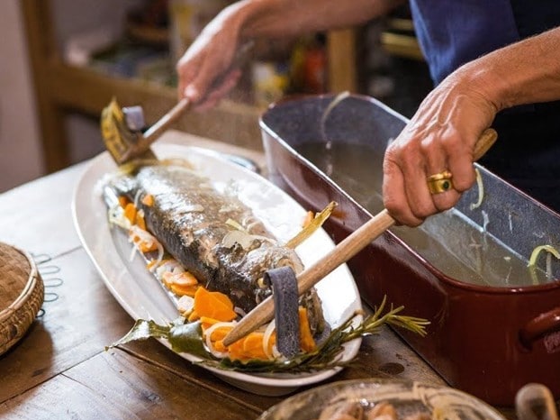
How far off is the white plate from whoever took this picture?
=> The white plate sits about 1.41 meters away.
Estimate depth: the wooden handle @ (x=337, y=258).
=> Somewhere near 1.23 meters.
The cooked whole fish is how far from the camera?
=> Around 1.38 meters.
